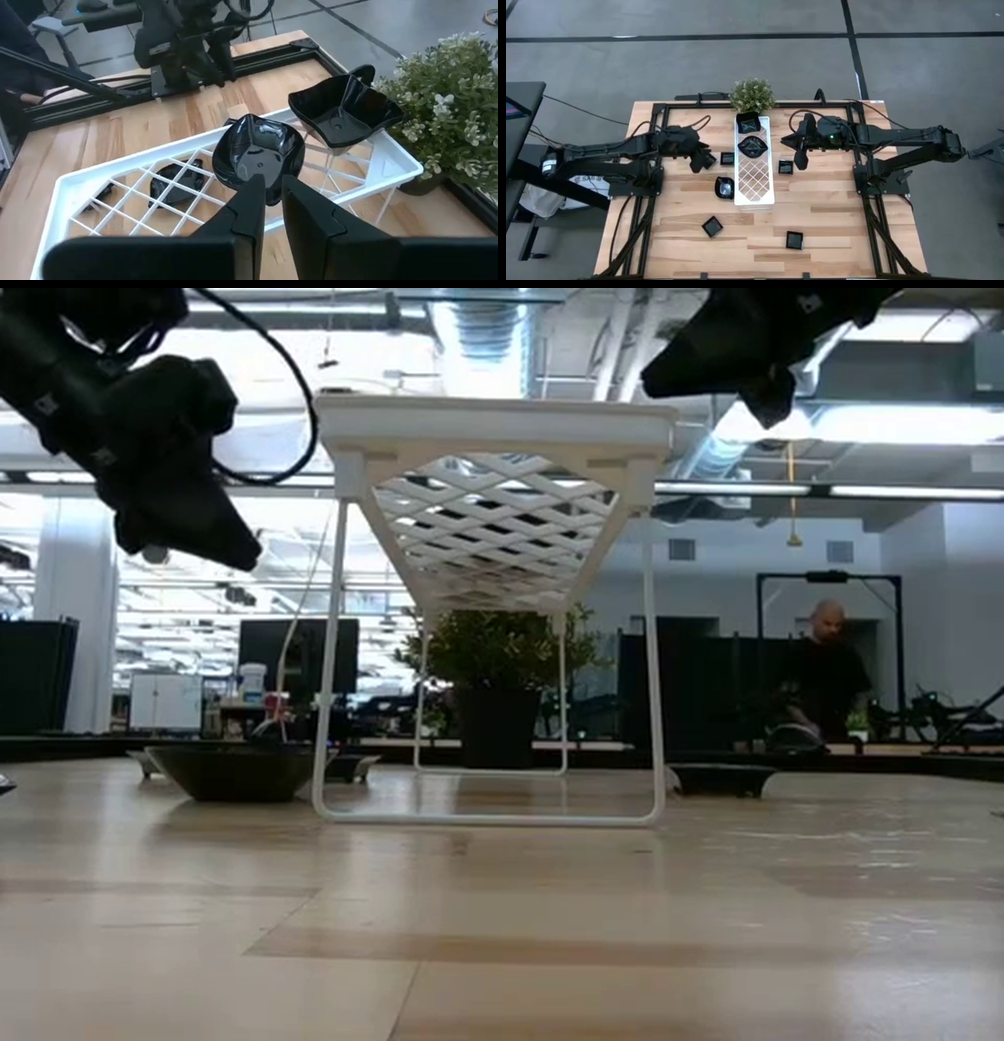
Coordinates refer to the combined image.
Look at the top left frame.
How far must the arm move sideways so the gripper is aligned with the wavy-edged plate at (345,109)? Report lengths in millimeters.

right 94 millimeters

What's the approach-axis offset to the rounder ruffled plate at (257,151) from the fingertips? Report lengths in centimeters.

12.5 centimeters

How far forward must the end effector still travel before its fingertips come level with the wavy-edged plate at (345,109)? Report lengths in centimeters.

18.1 centimeters

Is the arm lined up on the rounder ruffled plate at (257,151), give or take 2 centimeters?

no

